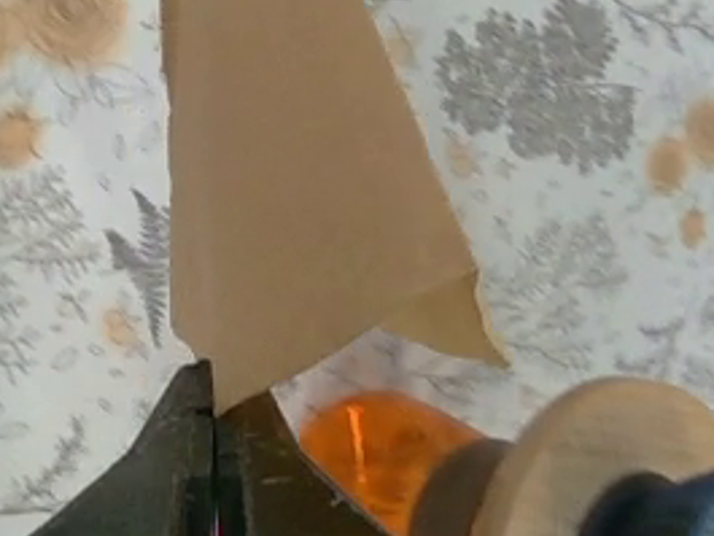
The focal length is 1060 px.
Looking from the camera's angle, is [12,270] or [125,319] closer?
[12,270]

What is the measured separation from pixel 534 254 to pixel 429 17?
125 millimetres

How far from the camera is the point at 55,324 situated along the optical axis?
379 millimetres

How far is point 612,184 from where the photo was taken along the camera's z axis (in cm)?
55.3

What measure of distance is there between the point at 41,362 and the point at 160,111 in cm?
10.6

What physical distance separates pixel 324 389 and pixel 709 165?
10.77 inches

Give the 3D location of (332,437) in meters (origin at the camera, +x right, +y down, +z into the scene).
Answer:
(-0.011, 0.071, 0.447)

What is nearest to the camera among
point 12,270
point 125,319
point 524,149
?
point 12,270

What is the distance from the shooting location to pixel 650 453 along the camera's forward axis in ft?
1.159

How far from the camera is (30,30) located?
371mm

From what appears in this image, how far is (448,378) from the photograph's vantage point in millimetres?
491

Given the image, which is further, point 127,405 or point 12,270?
point 127,405

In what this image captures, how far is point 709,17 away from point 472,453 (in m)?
0.333

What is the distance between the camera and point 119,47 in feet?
1.286

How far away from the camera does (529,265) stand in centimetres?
51.9

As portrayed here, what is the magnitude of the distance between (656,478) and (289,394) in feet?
0.503

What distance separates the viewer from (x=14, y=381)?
371mm

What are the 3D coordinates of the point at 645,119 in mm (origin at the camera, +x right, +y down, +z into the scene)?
(147, -77, 566)

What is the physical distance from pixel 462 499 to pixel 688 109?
31.4 centimetres

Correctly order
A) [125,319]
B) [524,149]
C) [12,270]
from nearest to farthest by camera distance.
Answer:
[12,270] → [125,319] → [524,149]

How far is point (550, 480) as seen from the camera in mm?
328

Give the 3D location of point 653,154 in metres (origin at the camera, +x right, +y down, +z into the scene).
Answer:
(0.153, -0.059, 0.571)

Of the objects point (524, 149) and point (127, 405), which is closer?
point (127, 405)
